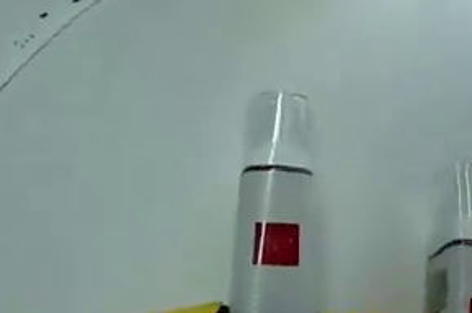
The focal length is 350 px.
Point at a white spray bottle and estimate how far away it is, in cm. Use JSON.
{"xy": [271, 256], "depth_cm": 10.9}
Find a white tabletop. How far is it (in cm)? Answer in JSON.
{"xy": [147, 61], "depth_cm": 20.8}
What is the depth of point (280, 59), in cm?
20.9
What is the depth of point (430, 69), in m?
0.209
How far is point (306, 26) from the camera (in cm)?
22.9
